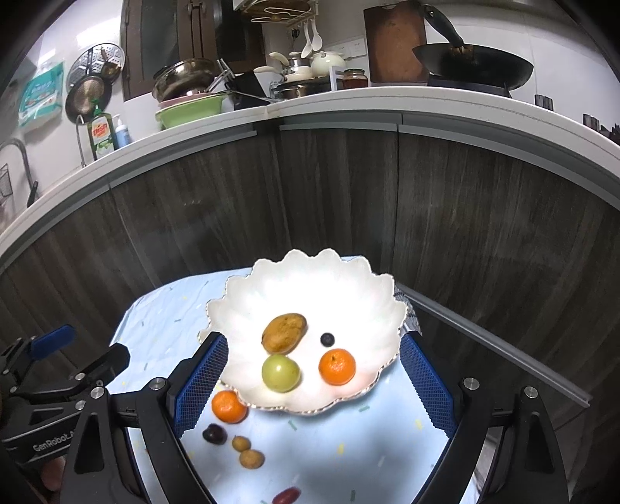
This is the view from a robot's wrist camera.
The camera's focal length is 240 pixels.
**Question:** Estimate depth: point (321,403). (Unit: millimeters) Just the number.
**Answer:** 230

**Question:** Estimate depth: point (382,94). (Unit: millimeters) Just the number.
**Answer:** 287

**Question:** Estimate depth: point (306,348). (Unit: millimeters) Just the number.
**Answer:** 332

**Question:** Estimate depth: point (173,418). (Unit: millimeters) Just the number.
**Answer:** 57

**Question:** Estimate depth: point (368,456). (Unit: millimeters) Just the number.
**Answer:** 200

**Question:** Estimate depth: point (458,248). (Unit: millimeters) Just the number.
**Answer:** 343

